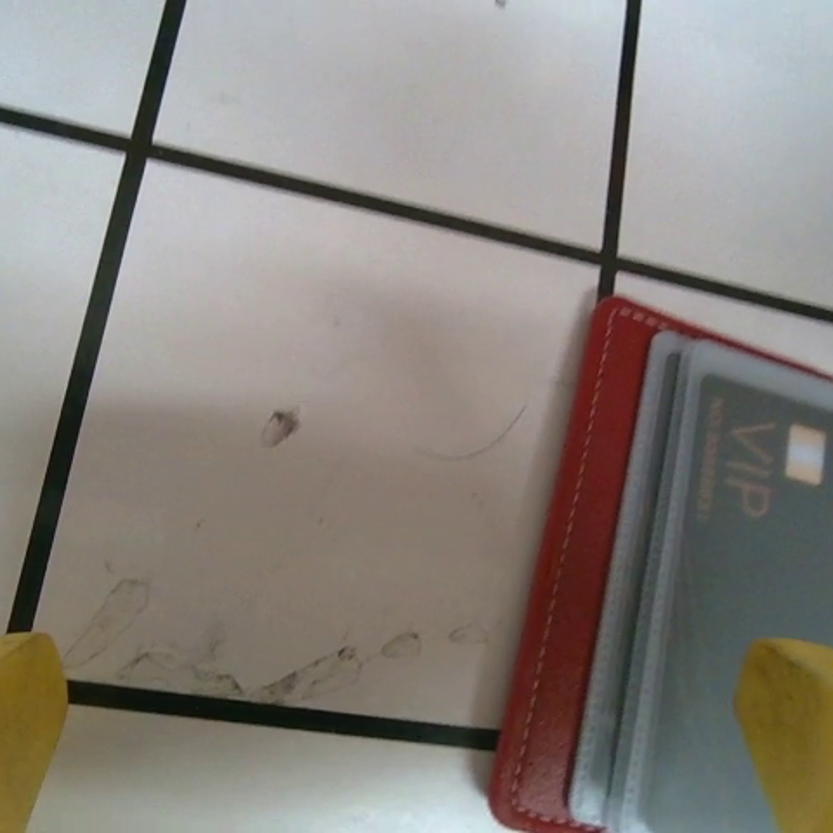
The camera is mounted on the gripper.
Operator: from the fingertips, is the card at x=787, y=573 under 10 cm away
[A] No
[B] Yes
Robot: [B]
